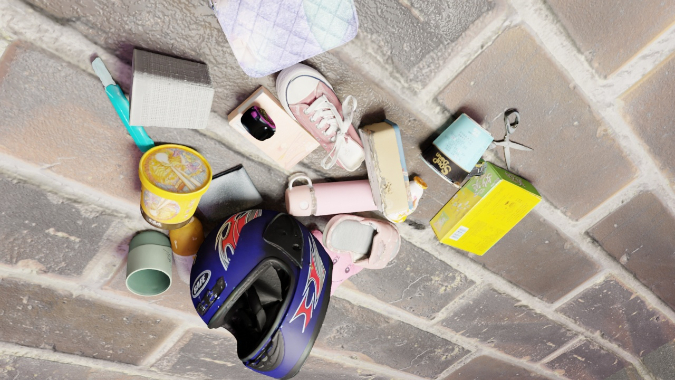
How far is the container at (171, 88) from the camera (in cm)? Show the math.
Edge pixels: (130, 92), (213, 92)
True size across the view ≈ 12.8 cm
Size in pixels = 213 - 130 = 83 px
Focal length ≈ 480 px
Depth = focal length * true size / size in pixels = 480 * 12.8 / 83 = 74.0 cm
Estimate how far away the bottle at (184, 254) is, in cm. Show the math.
Edge pixels: (176, 228), (188, 284)
True size across the view ≈ 11.4 cm
Size in pixels = sqrt((188 - 176)^2 + (284 - 228)^2) = 57 px
Depth = focal length * true size / size in pixels = 480 * 11.4 / 57 = 96.0 cm
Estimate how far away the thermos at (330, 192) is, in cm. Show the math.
Edge pixels: (284, 195), (372, 195)
True size across the view ≈ 17.9 cm
Size in pixels = 372 - 284 = 88 px
Depth = focal length * true size / size in pixels = 480 * 17.9 / 88 = 97.6 cm
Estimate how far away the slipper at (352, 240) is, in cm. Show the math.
Edge pixels: (322, 235), (400, 248)
True size across the view ≈ 17.4 cm
Size in pixels = sqrt((400 - 322)^2 + (248 - 235)^2) = 79 px
Depth = focal length * true size / size in pixels = 480 * 17.4 / 79 = 105.7 cm
